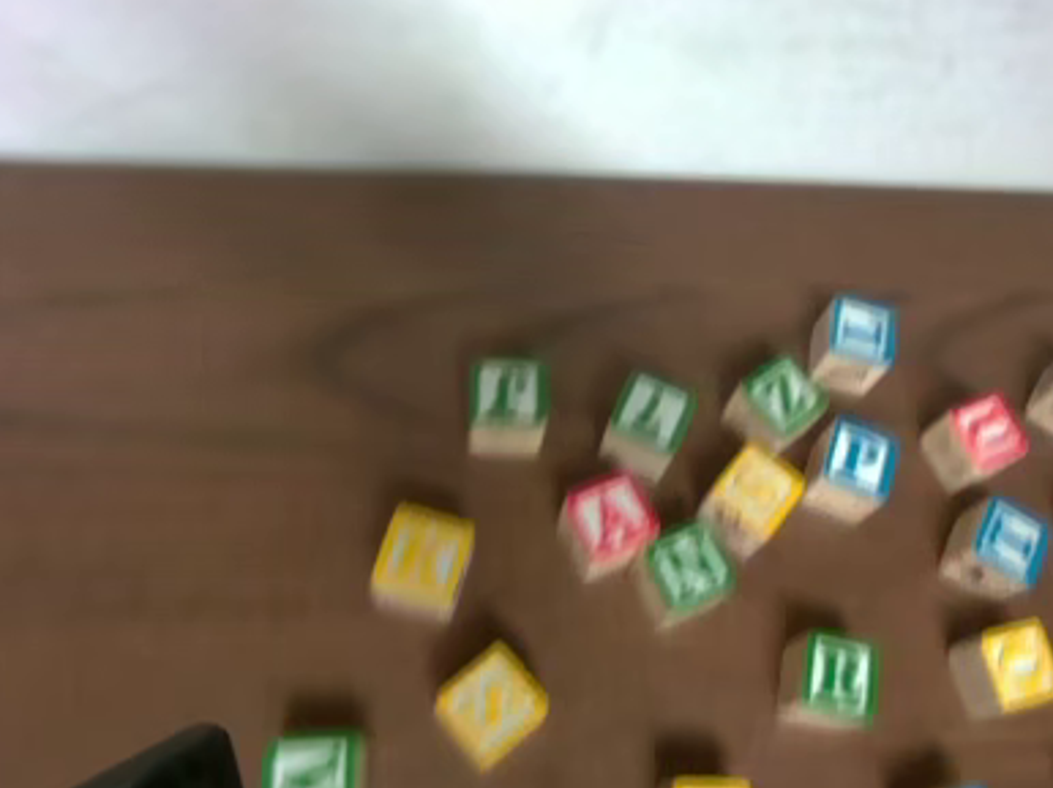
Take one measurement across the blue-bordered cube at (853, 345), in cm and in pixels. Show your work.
True size ≈ 4.6 cm
Endpoints: (853, 295), (853, 394)
Size in pixels = 394 - 295 = 99 px
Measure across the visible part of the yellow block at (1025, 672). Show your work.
True size ≈ 3.3 cm
Endpoints: (1009, 625), (1036, 705)
Size in pixels = √((1036 - 1009)² + (705 - 625)²) = 84 px
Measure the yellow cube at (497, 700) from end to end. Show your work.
True size ≈ 3.4 cm
Endpoints: (455, 737), (530, 673)
Size in pixels = √((530 - 455)² + (737 - 673)²) = 99 px
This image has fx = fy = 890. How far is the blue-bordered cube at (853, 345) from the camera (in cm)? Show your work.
Distance from the camera = focal length × true size / size in pixels = 890 × 4.6 / 99 = 41.4 cm
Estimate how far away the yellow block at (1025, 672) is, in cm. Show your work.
Distance from the camera = focal length × true size / size in pixels = 890 × 3.3 / 84 = 35.0 cm
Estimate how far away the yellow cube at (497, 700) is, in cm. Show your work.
Distance from the camera = focal length × true size / size in pixels = 890 × 3.4 / 99 = 30.6 cm
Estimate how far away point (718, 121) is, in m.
0.42
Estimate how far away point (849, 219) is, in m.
0.47
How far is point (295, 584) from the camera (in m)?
0.35
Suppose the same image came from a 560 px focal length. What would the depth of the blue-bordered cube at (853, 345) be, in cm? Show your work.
Distance from the camera = focal length × true size / size in pixels = 560 × 4.6 / 99 = 26.0 cm
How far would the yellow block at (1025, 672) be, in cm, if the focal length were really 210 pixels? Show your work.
Distance from the camera = focal length × true size / size in pixels = 210 × 3.3 / 84 = 8.2 cm
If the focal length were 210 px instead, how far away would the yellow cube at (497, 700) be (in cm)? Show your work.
Distance from the camera = focal length × true size / size in pixels = 210 × 3.4 / 99 = 7.2 cm
